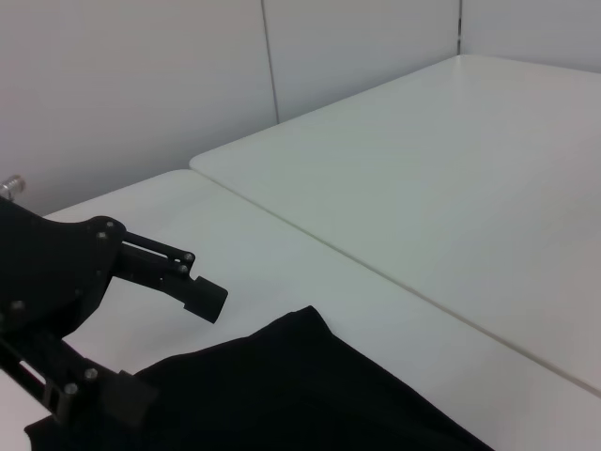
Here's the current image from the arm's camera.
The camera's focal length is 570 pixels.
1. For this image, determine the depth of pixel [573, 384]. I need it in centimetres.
37.0 centimeters
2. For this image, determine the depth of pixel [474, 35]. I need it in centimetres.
99.7 centimeters
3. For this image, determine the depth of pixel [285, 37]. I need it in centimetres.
83.2 centimeters
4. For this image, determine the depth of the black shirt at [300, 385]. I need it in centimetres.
39.1 centimeters
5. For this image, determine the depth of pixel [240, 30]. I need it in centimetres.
78.8 centimeters
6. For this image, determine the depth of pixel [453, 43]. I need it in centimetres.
102.2 centimeters
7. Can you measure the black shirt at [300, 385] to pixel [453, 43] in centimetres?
81.2 centimeters
